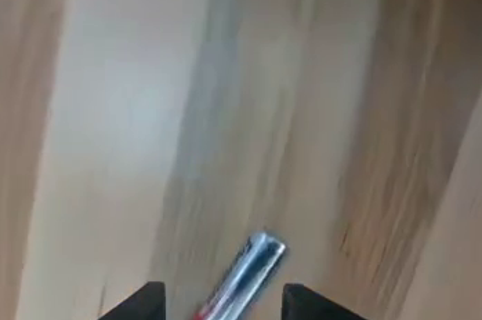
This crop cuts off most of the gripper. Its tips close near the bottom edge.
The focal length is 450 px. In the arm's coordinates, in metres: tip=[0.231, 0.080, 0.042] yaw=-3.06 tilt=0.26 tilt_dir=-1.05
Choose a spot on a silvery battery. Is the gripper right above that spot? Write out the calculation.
Silvery battery: pixel (234, 298)
Where the gripper would land: (231, 272)
Offset right in the image ≈ 0.000 m
Offset up in the image ≈ -0.009 m
Image right, in the arm's axes = (cos(yaw), sin(yaw)) = (cos(-3.06), sin(-3.06)) = (-0.997, -0.082)
Image up, in the arm's axes = (-sin(yaw), cos(yaw)) = (0.082, -0.997)
Move = offset right × image right + offset up × image up = 0.000 × (-0.997, -0.082) + (-0.009) × (0.082, -0.997) = (-0.001, 0.009) m
Target = tip + move = (0.231, 0.080) + (-0.001, 0.009) = (0.230, 0.089) m
Distance to move = √((-0.001)² + 0.009²) = 0.009 m
Lined up (within 0.02 m)? 0.009 < 0.02, so yes
